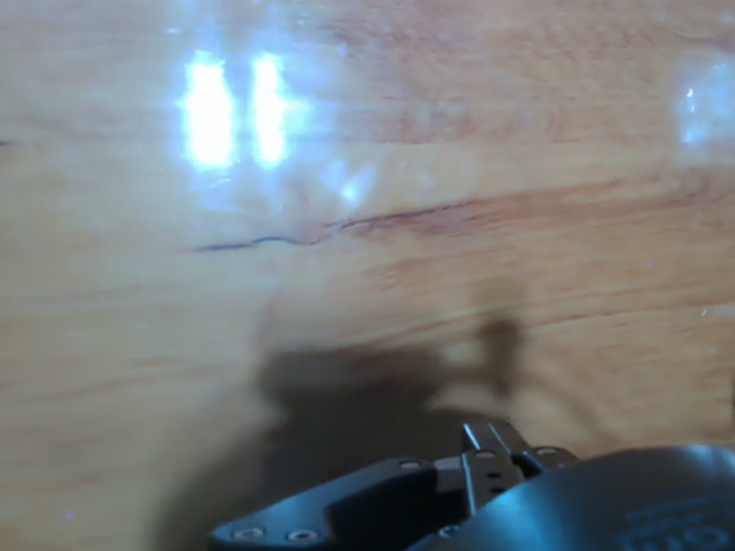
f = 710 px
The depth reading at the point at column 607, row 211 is 42 centimetres.
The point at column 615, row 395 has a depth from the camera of 43 centimetres.
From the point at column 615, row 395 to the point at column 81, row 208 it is 32 centimetres.
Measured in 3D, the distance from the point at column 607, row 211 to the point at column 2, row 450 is 36 centimetres.
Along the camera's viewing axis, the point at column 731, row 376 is 44 centimetres out.
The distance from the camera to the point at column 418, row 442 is 41 centimetres.
